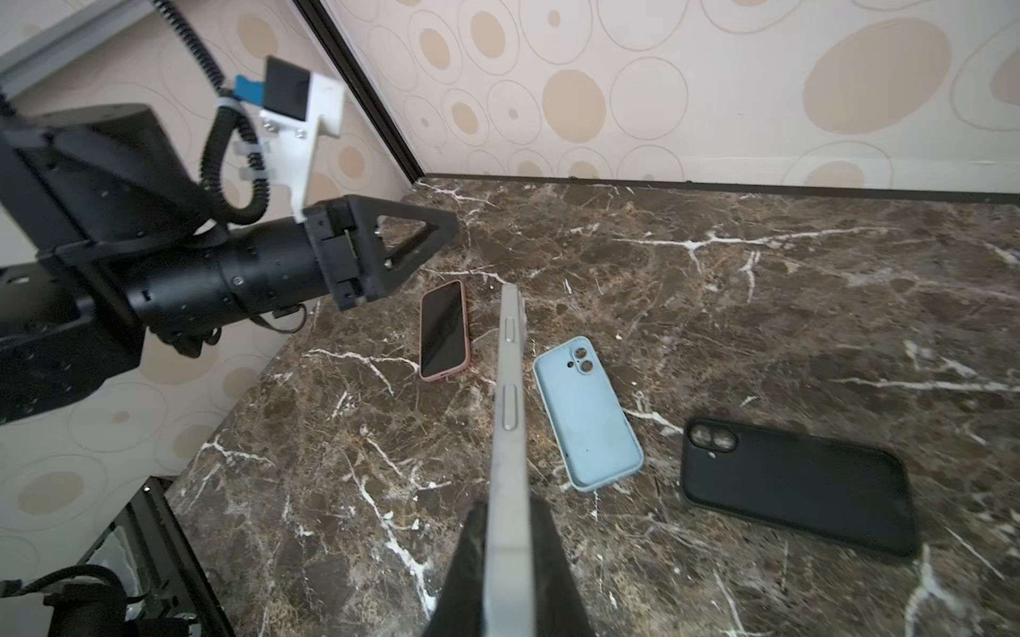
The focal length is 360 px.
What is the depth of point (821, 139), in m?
0.415
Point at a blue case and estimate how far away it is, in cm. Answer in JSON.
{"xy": [588, 414], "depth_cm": 37.9}
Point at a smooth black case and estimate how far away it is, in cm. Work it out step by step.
Pixel: (795, 485)
Edges: (790, 528), (817, 437)
Span in pixels = √((817 − 790)² + (528 − 437)²) = 95 px
Real span ≈ 7.3 cm
Depth = focal length × real span / span in pixels = 360 × 7.3 / 95 = 27.7 cm
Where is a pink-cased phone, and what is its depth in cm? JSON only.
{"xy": [444, 328], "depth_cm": 51.7}
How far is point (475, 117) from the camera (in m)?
0.651
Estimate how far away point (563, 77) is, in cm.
51.7
